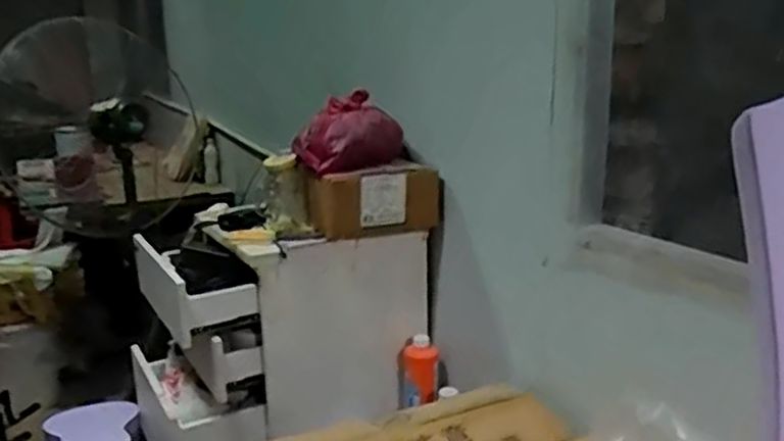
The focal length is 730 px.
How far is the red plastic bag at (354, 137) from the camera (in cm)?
143.4
